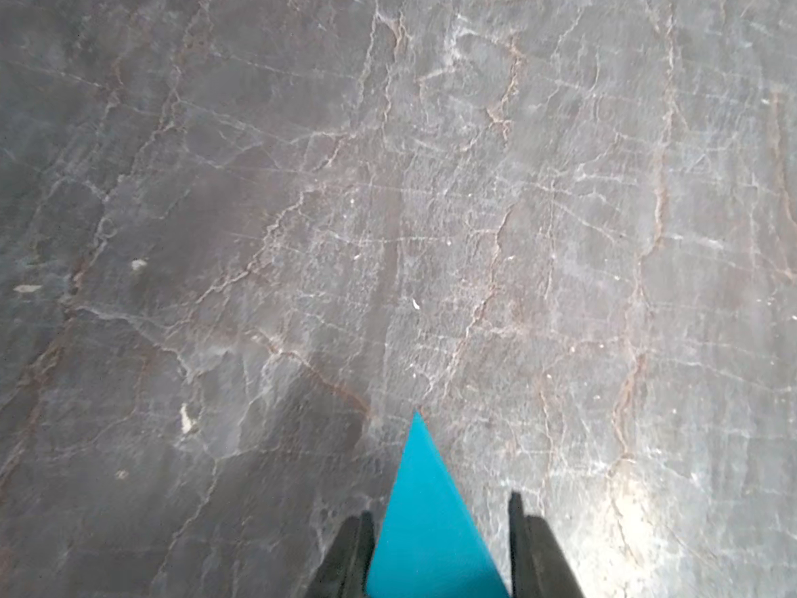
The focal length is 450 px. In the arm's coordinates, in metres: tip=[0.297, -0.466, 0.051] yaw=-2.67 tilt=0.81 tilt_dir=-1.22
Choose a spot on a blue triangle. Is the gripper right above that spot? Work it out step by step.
Blue triangle: pixel (432, 573)
Spot straight below the gripper: (440, 549)
Gap right in the image ~ -0.004 m
Gap up in the image ~ 0.000 m
Image right, in the arm's axes = (cos(yaw), sin(yaw)) = (cos(-2.67), sin(-2.67)) = (-0.891, -0.454)
Image up, in the arm's axes = (-sin(yaw), cos(yaw)) = (0.454, -0.891)
Move = gap right * image right + gap up * image up = -0.004 * (-0.891, -0.454) + 0.000 * (0.454, -0.891) = (0.004, 0.002) m
Target = tip + move = (0.297, -0.466) + (0.004, 0.002) = (0.301, -0.464) m
Length of the move = sqrt(0.004**2 + 0.002**2) = 0.004 m
Lined up (within 0.02 m)? 0.004 < 0.02, so yes
